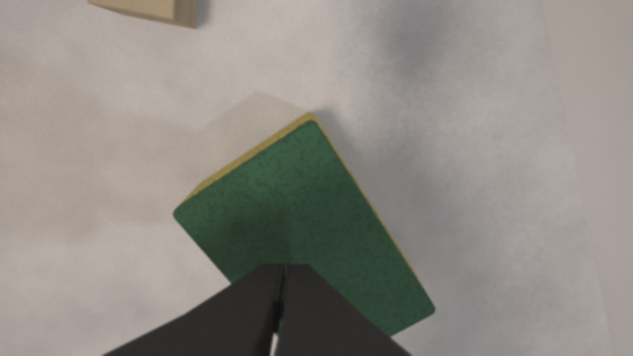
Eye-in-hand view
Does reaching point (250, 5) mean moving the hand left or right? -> Left.
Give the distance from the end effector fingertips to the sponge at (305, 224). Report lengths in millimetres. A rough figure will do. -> 19 millimetres.
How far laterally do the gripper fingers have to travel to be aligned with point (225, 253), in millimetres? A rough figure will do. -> Left: 23 millimetres.
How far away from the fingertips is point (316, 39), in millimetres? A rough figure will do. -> 92 millimetres.
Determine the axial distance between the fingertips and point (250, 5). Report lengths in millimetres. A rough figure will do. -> 39 millimetres.
